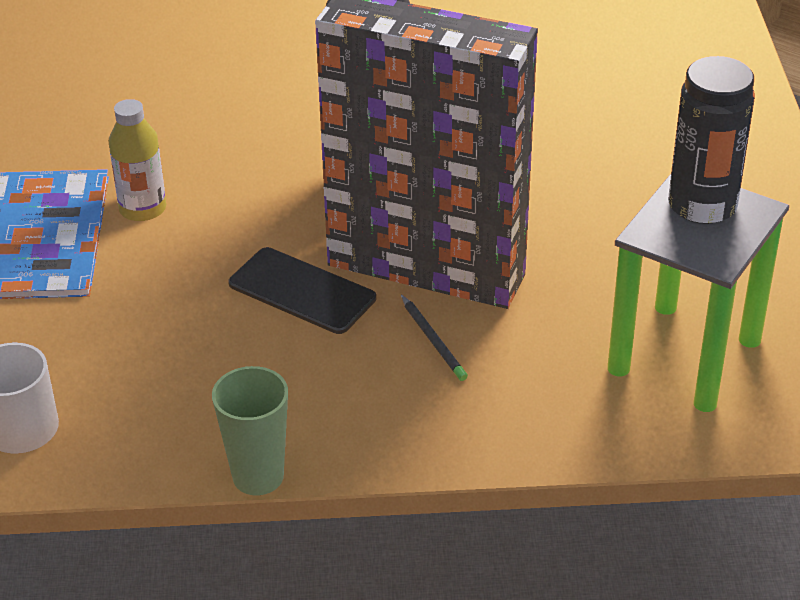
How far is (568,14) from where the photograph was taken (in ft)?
7.09

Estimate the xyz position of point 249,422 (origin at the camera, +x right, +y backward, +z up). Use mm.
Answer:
(-131, -1481, -107)

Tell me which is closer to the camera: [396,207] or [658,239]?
[658,239]

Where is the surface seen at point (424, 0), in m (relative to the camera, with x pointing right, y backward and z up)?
(0.032, -2.190, 0.387)

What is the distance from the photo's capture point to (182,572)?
254.2cm

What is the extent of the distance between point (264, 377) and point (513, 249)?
31.6 centimetres

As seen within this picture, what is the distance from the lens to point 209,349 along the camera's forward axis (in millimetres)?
1706

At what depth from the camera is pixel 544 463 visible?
158.5 centimetres

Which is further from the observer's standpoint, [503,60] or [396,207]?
[396,207]

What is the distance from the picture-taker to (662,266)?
1701 millimetres

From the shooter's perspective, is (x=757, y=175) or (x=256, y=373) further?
(x=757, y=175)

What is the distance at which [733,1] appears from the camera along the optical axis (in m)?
2.18

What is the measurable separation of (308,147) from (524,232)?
1.116 ft

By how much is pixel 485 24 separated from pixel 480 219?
0.20m

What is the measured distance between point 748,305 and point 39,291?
2.375ft

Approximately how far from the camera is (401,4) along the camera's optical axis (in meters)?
1.61

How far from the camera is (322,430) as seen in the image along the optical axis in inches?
63.78
